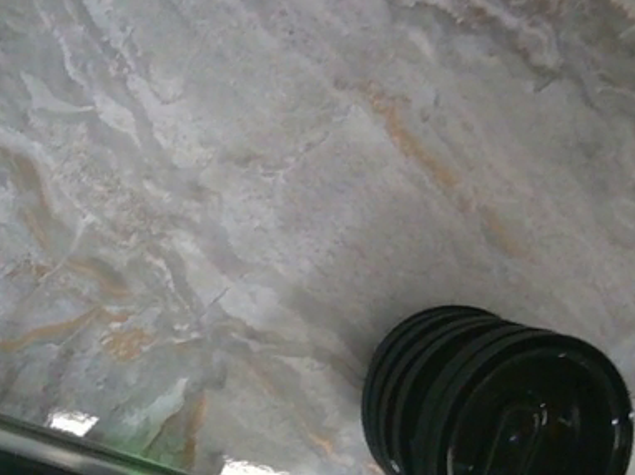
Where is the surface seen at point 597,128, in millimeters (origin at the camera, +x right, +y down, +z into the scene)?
(152, -59, 360)

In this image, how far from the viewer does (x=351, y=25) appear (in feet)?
1.126

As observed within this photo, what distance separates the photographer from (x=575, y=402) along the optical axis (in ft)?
0.880

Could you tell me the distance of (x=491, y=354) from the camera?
0.239 metres

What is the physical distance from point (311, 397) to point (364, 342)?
4.0 centimetres

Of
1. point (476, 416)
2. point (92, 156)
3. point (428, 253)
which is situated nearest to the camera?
point (476, 416)

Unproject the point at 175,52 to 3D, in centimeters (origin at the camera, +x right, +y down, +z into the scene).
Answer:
(-7.1, -9.2, 33.1)

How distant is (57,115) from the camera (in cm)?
32.2

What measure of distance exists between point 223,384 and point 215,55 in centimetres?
16.7

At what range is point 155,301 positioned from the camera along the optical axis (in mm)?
327

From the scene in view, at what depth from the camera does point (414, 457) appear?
0.798 feet

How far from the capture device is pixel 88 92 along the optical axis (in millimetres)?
325

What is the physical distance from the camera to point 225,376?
331 millimetres

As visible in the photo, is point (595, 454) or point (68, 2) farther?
point (68, 2)

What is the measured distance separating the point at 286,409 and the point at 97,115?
0.177 metres

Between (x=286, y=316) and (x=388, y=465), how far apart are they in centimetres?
9.4

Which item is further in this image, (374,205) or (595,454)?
(374,205)

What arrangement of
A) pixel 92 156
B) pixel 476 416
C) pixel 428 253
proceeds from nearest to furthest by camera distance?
pixel 476 416
pixel 92 156
pixel 428 253

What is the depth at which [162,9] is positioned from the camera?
0.330 meters

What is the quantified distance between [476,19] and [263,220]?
0.508 ft

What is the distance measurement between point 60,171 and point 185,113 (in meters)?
0.068

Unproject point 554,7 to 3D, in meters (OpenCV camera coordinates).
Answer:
(0.127, -0.123, 0.358)
